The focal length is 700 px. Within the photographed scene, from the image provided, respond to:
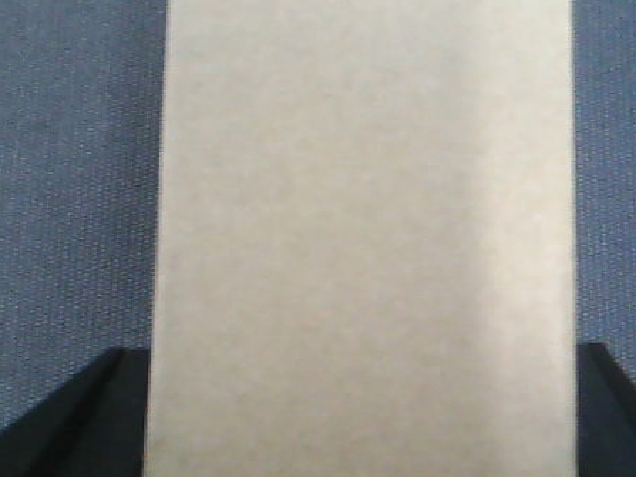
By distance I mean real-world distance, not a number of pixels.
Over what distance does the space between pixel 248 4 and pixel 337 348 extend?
4.4cm

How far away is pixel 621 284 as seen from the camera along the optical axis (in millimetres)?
238

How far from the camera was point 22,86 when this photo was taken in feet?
0.812

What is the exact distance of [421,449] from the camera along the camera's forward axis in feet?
0.260

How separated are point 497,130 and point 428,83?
0.033ft

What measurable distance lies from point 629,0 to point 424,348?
21.4 centimetres

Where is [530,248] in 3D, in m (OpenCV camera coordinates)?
(0.025, 0.001, 0.083)

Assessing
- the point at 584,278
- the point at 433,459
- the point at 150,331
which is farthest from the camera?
the point at 584,278

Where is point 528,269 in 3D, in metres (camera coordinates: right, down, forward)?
(0.025, 0.004, 0.083)

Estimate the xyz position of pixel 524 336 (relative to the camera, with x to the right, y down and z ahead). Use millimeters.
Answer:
(24, 11, 81)

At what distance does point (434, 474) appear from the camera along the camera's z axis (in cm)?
7.9

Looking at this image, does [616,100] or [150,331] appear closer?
[150,331]

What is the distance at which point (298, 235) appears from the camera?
0.276 ft

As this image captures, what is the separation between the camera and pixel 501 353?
0.266ft

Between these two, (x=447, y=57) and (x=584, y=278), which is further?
(x=584, y=278)

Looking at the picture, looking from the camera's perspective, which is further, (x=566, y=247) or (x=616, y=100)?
(x=616, y=100)

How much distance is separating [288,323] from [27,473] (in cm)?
3.1

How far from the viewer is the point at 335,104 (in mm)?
85

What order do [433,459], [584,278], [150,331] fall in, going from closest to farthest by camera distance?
[433,459], [150,331], [584,278]

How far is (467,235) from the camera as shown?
0.084m

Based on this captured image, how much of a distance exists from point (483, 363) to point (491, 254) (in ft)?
0.042

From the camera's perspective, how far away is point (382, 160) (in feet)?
0.275

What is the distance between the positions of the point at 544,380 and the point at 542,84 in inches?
1.39
